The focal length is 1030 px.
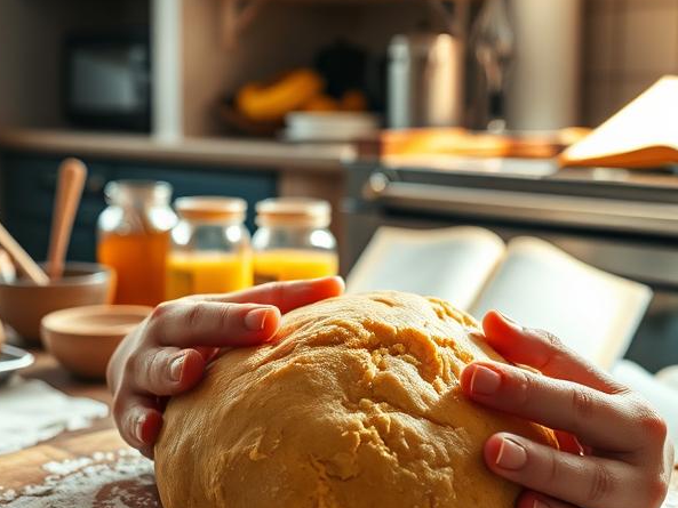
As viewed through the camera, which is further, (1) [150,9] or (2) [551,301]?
(1) [150,9]

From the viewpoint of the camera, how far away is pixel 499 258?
3.85ft

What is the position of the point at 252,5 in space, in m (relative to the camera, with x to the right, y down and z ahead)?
(-0.24, -0.68, 2.85)

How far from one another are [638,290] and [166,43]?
208 centimetres

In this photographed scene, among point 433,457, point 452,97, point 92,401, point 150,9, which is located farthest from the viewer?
point 150,9

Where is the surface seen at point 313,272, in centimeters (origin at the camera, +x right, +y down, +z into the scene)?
(-3, 2, 108)

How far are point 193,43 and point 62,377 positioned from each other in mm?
1945

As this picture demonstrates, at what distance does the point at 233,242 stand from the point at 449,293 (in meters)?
0.24

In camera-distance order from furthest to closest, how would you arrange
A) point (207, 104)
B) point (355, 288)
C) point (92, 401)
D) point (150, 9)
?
point (150, 9) → point (207, 104) → point (355, 288) → point (92, 401)

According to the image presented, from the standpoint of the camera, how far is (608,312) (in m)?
1.02

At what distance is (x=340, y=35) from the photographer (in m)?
3.13

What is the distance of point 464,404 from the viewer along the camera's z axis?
0.60 meters

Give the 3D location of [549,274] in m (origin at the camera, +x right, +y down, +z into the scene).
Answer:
(0.21, 0.02, 1.03)

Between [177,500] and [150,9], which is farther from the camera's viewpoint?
[150,9]

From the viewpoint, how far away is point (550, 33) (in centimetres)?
242

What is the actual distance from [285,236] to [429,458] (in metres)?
0.57

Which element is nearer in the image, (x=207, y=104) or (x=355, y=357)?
(x=355, y=357)

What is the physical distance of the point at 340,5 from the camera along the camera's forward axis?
9.93 ft

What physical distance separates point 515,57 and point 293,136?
567 mm

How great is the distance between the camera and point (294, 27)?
3.05 metres

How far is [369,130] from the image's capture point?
2.43 m

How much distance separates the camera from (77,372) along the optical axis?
102cm

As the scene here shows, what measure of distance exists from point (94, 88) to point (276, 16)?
0.68m
